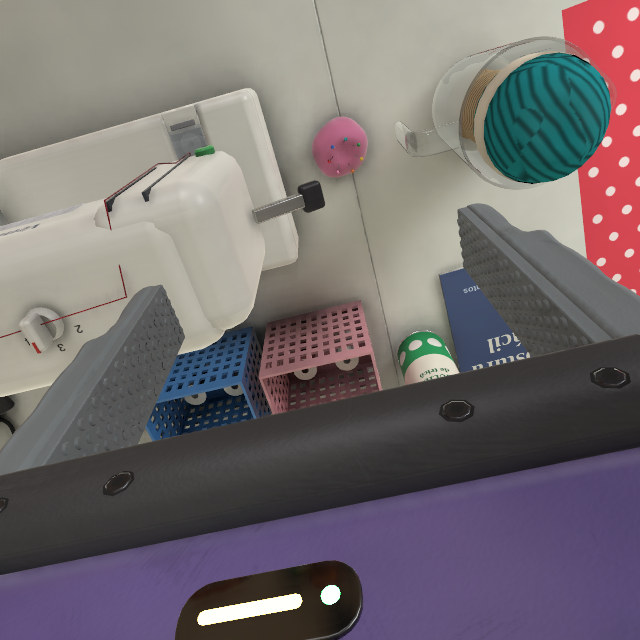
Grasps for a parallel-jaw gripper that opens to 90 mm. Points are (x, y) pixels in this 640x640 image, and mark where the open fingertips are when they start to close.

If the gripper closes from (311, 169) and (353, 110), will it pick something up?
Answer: Yes

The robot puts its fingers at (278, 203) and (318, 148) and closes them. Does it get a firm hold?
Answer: No

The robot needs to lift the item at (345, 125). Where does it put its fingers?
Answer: [[305, 162], [374, 131]]

